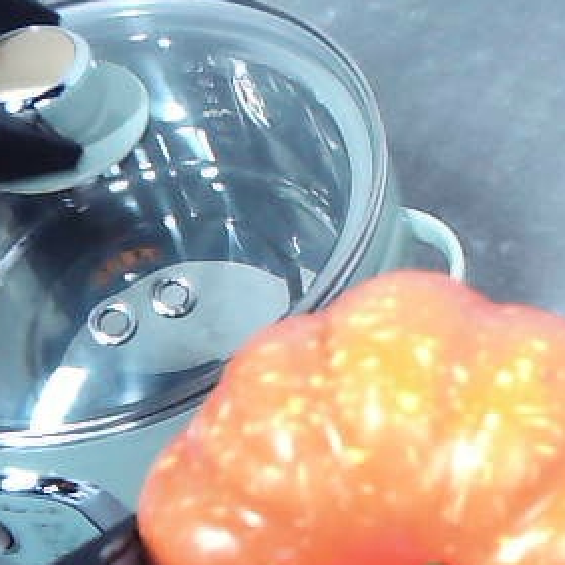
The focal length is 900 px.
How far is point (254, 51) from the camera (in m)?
0.417
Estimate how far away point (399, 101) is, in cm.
57.8
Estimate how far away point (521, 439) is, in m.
0.122
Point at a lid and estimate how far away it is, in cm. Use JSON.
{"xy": [45, 306], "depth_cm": 46.0}
